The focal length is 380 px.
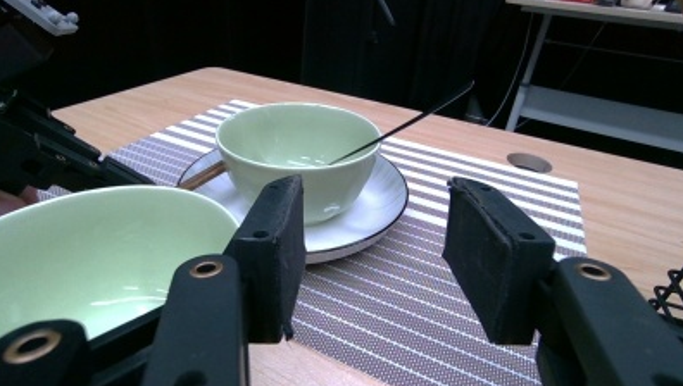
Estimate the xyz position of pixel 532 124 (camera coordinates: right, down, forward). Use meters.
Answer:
(1.027, -0.367, 2.001)

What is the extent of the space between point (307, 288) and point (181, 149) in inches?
9.59

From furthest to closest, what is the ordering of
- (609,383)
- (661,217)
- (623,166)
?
1. (623,166)
2. (661,217)
3. (609,383)

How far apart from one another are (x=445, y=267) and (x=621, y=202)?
0.742 feet

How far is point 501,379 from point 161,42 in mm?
1373

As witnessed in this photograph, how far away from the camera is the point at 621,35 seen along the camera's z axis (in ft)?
5.130

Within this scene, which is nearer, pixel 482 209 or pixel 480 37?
pixel 482 209

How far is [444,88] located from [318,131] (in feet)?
6.205

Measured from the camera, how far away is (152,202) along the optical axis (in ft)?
0.600

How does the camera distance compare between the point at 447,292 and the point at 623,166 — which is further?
the point at 623,166

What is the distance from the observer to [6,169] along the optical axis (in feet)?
0.617

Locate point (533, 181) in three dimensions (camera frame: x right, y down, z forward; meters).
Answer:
(0.200, -0.012, 0.387)

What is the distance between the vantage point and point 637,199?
0.371 metres

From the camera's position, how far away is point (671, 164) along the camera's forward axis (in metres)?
1.745

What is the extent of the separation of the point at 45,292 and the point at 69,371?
0.514ft

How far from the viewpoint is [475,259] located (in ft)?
0.285

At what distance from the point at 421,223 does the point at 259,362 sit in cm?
17.3

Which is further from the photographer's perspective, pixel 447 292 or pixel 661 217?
pixel 661 217

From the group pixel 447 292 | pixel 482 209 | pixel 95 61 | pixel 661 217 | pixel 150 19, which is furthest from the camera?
pixel 150 19

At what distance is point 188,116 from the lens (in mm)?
482

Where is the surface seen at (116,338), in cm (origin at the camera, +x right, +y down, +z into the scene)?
(-3.8, 2.4, 6.3)

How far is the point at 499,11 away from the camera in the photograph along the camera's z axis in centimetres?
177.1

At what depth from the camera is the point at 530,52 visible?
1.764 metres
